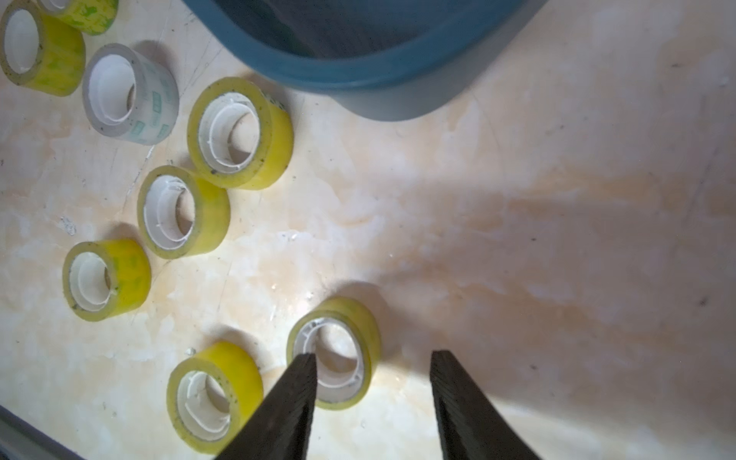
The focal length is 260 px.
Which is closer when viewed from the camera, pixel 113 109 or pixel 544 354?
pixel 544 354

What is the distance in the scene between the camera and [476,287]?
0.380 feet

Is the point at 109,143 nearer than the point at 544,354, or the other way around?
the point at 544,354

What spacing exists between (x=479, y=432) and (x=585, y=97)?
0.119m

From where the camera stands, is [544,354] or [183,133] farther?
[183,133]

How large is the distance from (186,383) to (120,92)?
163mm

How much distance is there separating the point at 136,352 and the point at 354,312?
0.159m

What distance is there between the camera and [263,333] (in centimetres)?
14.4

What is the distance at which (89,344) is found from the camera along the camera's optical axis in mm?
180

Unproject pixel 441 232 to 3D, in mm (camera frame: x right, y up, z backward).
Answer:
(34, -2, -119)

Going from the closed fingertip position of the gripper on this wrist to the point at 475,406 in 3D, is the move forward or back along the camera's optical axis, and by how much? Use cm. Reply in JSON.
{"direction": "back", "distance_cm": 2.8}

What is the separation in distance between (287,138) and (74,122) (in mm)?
169

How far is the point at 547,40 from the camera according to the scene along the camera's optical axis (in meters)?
0.105

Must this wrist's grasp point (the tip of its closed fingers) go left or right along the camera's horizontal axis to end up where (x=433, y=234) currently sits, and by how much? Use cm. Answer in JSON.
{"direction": "right", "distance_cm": 3.0}

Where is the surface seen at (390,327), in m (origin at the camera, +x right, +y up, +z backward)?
(0.011, -0.045, -0.126)

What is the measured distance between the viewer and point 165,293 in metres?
0.161

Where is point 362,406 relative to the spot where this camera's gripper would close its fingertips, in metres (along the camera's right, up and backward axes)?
(-0.003, -0.034, -0.036)

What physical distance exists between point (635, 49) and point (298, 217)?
15.6cm

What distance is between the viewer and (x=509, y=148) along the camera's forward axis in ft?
0.362

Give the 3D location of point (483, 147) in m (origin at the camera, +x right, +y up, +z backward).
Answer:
(0.051, 0.033, -0.113)

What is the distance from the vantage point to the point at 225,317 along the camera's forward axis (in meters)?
0.150

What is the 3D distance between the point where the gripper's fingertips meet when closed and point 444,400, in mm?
27

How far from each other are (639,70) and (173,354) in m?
0.268

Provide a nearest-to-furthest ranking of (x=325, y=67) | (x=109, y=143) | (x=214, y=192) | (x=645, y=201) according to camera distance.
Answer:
(x=325, y=67), (x=645, y=201), (x=214, y=192), (x=109, y=143)

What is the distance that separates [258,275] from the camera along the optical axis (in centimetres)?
14.3

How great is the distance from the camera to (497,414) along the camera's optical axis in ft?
0.213

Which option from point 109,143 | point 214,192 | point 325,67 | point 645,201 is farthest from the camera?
point 109,143
